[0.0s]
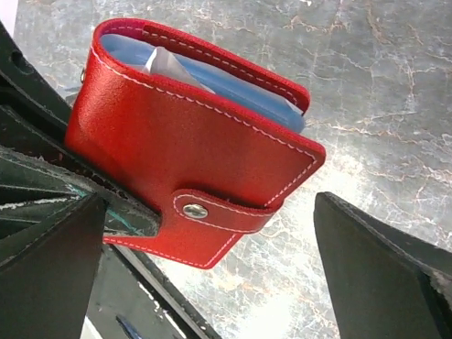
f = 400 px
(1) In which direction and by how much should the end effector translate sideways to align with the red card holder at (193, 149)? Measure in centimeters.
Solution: Left 0.5 cm
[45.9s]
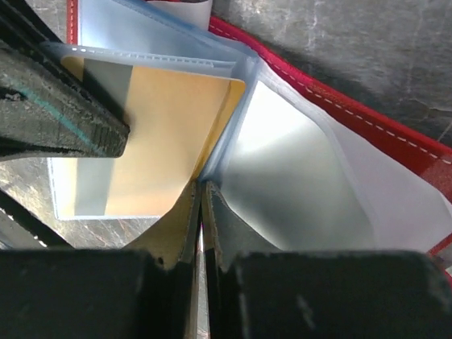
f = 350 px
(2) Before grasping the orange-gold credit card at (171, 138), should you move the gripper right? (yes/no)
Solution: No
